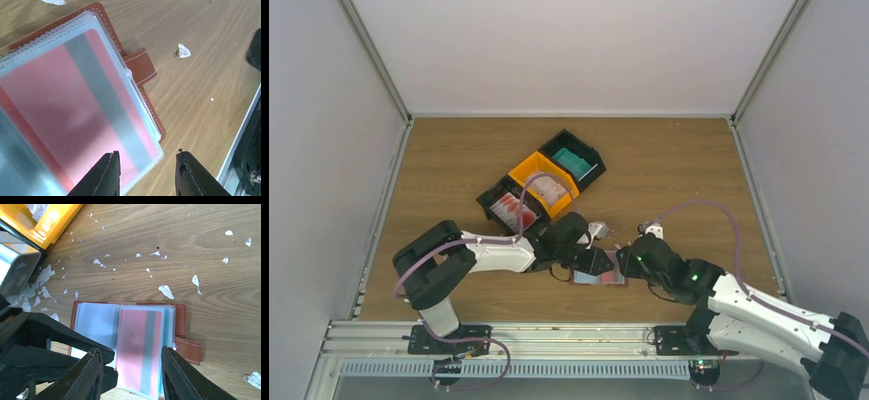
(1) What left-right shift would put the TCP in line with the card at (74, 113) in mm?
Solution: left: 35 mm
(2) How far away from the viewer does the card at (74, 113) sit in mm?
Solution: 115 mm
